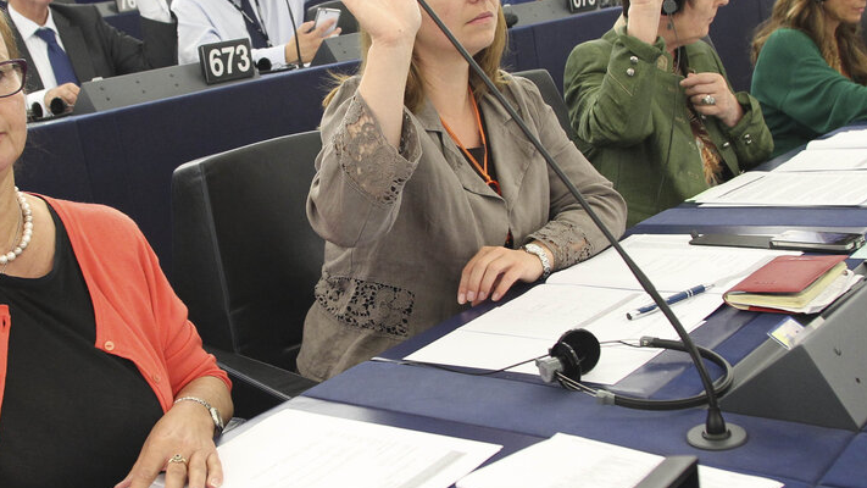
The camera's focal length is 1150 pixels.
Query: Along the viewing direction, how far away is the tablet device on desk at [785, 239] in cm? A rough figure will do.
Result: 127
Query: Do you think the red notebook at [788, 282] or the microphone on flexible arm at [711, 399] is closer to the camera?
Result: microphone on flexible arm
